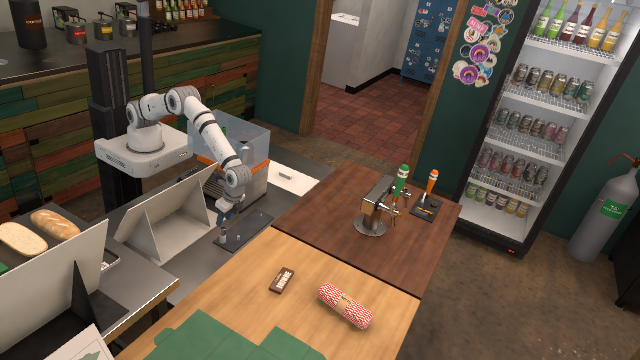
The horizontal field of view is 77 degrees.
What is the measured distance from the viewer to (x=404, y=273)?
1454 millimetres

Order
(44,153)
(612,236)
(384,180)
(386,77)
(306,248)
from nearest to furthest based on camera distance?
(306,248) < (384,180) < (44,153) < (612,236) < (386,77)

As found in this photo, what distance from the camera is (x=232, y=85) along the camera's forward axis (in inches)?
147.11

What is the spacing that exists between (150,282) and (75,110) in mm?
1832

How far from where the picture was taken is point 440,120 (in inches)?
131.70

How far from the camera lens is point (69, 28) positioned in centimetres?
260.3

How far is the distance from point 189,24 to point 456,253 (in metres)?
2.935

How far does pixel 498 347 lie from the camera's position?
223.6 centimetres

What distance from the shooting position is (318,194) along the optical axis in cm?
180.1

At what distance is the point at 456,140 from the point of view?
334.8 centimetres

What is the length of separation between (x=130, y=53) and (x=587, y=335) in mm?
3369

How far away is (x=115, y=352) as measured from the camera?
187.5 centimetres

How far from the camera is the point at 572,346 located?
2.322 m

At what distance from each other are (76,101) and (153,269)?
178.6 centimetres

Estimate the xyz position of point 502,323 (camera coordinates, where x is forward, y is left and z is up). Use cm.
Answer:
(238.9, -108.0, -84.9)

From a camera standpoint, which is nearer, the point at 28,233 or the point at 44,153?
the point at 28,233

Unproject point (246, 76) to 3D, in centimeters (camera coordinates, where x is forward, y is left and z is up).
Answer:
(386.5, 70.4, 99.1)

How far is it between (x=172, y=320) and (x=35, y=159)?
1.822 metres

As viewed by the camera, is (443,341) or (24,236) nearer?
(24,236)

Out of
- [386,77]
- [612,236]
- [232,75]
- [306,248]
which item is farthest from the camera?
[386,77]

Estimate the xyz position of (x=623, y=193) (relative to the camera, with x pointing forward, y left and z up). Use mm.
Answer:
(2709, -2037, -91)

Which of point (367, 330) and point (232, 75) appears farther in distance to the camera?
point (232, 75)

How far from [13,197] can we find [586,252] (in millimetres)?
3819
